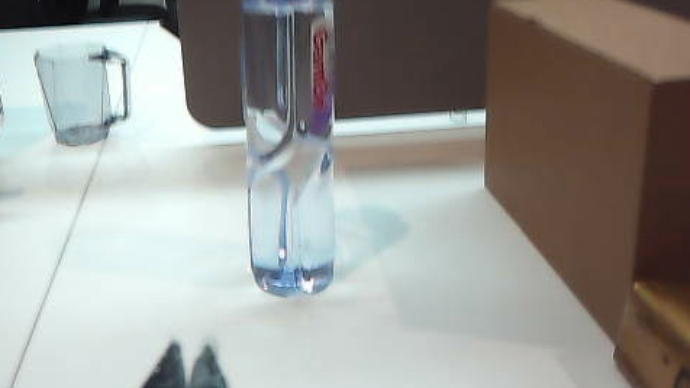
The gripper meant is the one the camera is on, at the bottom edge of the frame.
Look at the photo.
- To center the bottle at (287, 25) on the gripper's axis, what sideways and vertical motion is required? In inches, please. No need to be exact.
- right by 1 in, then down by 3 in
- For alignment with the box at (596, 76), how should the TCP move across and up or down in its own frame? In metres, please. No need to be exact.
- right by 0.22 m, then down by 0.10 m
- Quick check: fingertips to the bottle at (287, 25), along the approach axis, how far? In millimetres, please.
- about 320 mm
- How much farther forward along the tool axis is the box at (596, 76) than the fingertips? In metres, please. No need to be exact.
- about 0.30 m
